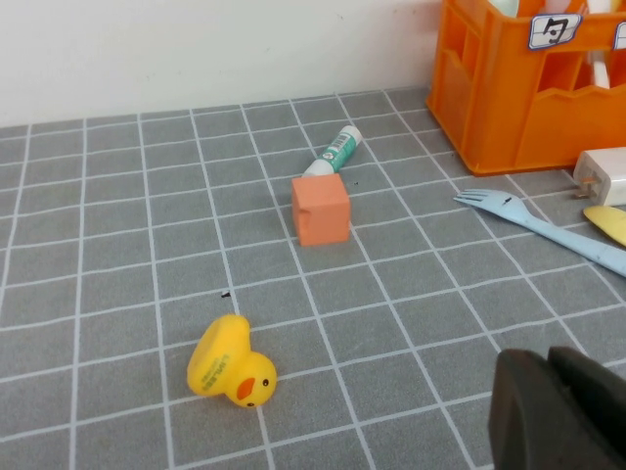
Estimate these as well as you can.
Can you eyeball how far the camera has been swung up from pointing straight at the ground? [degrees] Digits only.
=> 50
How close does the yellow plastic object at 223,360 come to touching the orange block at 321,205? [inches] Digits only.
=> 4.3
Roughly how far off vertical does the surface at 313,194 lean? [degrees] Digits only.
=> 88
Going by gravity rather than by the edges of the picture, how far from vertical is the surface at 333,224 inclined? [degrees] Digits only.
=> 0
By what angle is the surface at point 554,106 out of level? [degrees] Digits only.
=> 89
